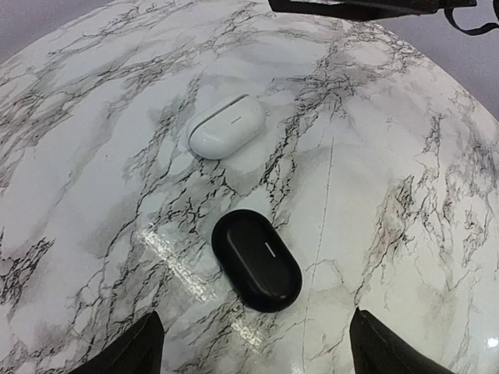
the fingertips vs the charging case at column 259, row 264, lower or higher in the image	lower
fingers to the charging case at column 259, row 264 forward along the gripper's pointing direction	0.05 meters
